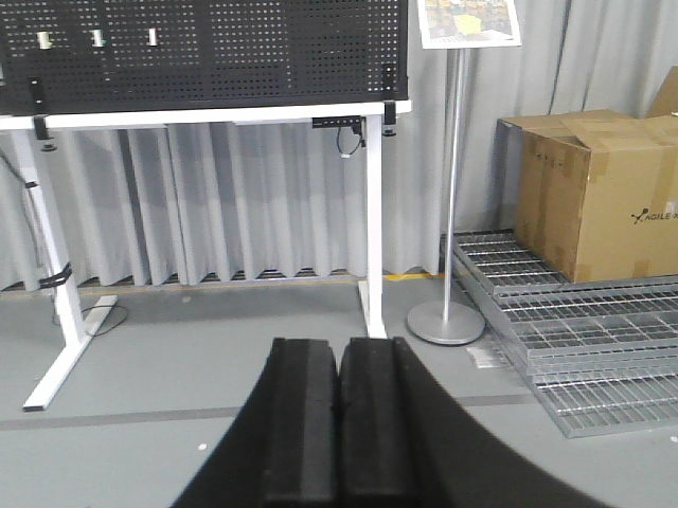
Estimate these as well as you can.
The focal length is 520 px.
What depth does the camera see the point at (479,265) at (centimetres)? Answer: 192.4 centimetres
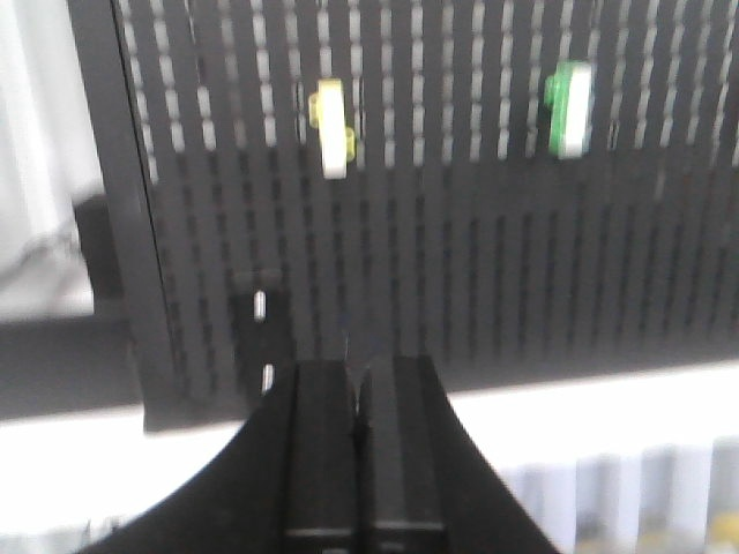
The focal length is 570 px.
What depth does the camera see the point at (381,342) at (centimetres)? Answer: 34.6 centimetres
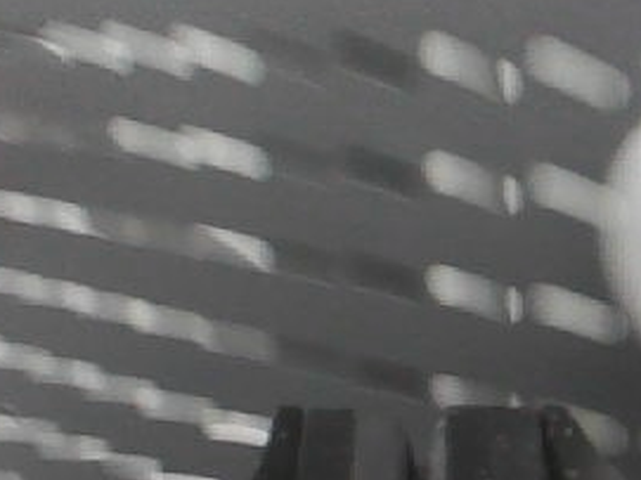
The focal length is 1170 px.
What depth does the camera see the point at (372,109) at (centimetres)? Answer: 17.9 centimetres
